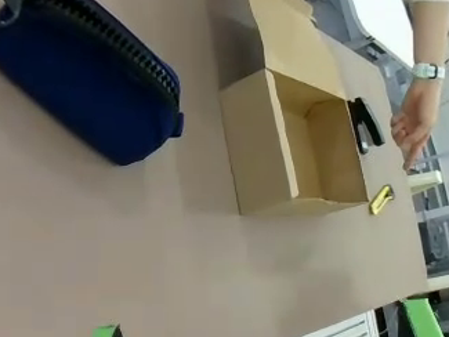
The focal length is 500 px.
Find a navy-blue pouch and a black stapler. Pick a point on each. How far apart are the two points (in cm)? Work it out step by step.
Navy-blue pouch: pixel (80, 66), depth ≈ 43.8 cm
Black stapler: pixel (366, 123), depth ≈ 105.4 cm
Difference in the image plane ≈ 40.3 cm
Depth difference = 105.4 - 43.8 = 61.6 cm
Distance = √(difference in the image plane² + depth difference²) = √(40.3² + 61.6²) = 73.6 cm
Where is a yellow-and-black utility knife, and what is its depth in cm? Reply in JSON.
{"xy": [381, 200], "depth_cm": 107.0}
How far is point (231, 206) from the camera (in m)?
0.661
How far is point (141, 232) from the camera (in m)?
0.527
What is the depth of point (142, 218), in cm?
53.4
